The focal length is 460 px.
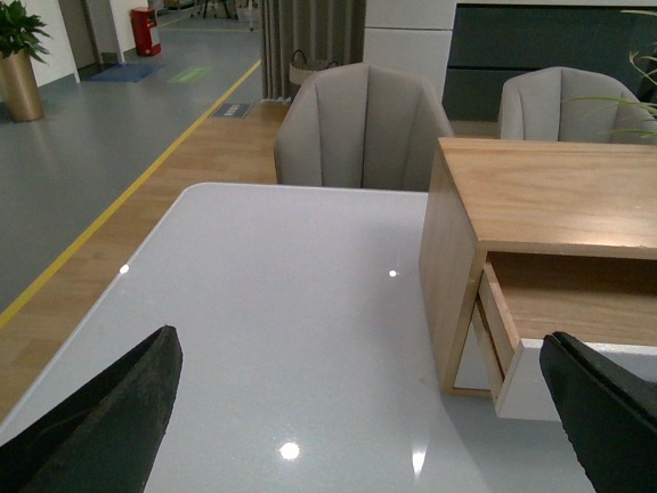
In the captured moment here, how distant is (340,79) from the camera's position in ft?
3.946

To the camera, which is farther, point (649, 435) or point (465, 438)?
point (465, 438)

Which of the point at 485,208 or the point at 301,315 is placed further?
the point at 301,315

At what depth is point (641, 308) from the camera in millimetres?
438

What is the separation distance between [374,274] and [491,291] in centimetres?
34.2

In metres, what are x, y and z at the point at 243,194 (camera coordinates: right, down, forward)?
(-0.181, -0.110, 0.964)

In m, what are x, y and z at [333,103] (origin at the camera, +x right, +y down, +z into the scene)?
(0.013, -0.380, 1.210)

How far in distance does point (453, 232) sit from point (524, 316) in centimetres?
11.4

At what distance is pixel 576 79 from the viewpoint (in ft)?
3.975

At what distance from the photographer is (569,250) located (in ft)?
1.298

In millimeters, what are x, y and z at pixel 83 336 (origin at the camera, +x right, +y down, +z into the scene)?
(-323, 118, 590)

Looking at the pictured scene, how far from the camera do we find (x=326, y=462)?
452 mm

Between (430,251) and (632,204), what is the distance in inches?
9.46

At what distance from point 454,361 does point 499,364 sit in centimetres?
12.0

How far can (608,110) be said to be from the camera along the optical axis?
1.133 m

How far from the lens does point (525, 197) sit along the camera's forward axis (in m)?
0.464

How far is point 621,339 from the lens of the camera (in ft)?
1.335

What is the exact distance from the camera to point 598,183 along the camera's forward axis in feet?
1.628

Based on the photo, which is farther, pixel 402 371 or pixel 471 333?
pixel 402 371

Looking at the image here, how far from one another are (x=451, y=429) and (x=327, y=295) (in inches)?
10.41

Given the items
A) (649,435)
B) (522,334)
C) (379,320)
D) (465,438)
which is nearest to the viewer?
(649,435)

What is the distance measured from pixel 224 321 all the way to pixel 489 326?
0.367 m

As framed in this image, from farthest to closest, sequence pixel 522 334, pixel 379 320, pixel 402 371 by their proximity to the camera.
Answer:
pixel 379 320
pixel 402 371
pixel 522 334
